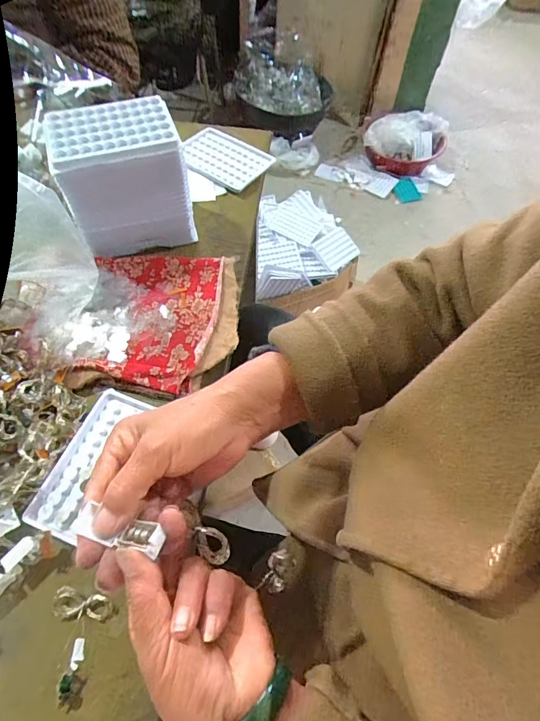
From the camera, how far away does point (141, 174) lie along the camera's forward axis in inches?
15.64

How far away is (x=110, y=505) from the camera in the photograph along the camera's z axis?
233 mm

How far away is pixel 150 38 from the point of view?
1.42 m

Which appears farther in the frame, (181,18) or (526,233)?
(181,18)

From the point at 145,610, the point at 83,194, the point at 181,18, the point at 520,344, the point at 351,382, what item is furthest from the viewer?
the point at 181,18

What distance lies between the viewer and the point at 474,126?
1.82 meters

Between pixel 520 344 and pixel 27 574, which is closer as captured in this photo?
pixel 520 344

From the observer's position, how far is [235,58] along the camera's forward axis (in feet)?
5.21

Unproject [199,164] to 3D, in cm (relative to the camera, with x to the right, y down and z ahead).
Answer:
(-10.1, -28.1, 55.7)

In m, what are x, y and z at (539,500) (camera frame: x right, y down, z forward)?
(0.092, 0.048, 0.132)

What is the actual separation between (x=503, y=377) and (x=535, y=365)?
14mm

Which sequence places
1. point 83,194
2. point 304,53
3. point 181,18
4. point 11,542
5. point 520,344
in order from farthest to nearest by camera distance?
point 304,53 → point 181,18 → point 83,194 → point 11,542 → point 520,344

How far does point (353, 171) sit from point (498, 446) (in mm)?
1751

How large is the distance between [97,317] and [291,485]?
0.27 metres

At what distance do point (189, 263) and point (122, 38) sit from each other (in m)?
0.62

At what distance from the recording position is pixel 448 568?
190 millimetres

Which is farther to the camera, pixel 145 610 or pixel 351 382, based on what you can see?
pixel 351 382

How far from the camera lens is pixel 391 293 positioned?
297 millimetres

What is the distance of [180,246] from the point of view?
1.599ft

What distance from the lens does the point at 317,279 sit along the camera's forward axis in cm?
101.3

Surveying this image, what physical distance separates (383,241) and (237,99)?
2.863 ft

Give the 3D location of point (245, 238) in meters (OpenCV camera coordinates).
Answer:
(-0.032, -0.158, 0.503)
